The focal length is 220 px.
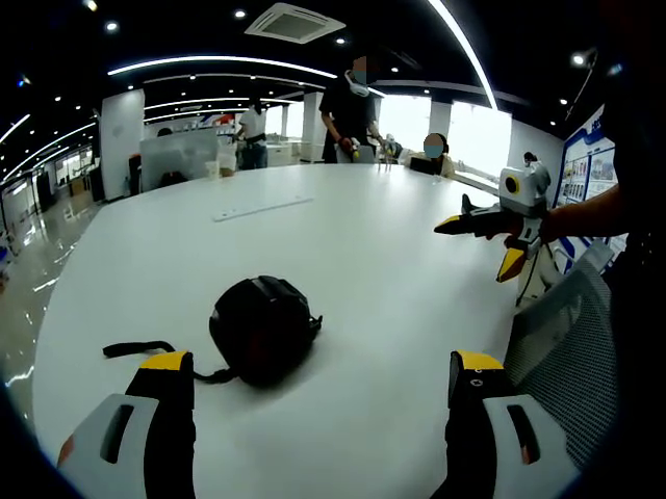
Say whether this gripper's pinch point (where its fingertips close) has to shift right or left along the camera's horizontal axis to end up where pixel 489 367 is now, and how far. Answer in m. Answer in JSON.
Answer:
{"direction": "right", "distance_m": 0.074}

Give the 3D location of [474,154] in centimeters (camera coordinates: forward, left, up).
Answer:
(408.2, -352.2, 240.0)

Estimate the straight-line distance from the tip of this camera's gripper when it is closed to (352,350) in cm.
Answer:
10.9

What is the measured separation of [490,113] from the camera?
10.945 feet

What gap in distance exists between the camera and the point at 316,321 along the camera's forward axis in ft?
0.753

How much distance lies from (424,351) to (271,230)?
360mm

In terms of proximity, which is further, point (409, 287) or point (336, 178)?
point (336, 178)

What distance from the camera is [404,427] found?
13.8 centimetres

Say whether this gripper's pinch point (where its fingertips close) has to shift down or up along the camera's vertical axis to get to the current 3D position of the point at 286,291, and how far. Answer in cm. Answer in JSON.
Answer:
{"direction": "up", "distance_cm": 2.9}

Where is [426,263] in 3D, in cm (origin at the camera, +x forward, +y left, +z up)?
(37.9, -18.0, -1.9)

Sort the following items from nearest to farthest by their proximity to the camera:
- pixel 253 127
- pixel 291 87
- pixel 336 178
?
pixel 336 178
pixel 253 127
pixel 291 87

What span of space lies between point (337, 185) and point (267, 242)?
1.719ft

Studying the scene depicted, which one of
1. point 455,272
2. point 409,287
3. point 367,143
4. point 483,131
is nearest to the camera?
point 409,287

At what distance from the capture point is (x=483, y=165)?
157.31 inches

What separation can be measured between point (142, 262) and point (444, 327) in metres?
0.501

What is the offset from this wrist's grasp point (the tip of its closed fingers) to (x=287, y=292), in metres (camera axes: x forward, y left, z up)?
(0.050, 0.035, 0.028)

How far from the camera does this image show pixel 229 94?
4508 mm

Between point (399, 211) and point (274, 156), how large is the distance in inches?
119.83

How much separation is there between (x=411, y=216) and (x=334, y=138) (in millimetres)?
1212

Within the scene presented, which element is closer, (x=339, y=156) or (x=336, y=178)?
(x=336, y=178)

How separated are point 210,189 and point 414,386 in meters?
0.827

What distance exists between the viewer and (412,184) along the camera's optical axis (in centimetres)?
108.1

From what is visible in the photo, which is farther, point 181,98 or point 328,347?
point 181,98

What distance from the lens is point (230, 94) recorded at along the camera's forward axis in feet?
14.833

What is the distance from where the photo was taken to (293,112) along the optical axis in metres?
5.465

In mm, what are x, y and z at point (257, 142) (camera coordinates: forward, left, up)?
(2457, 913, 1412)

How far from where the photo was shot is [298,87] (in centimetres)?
487.3
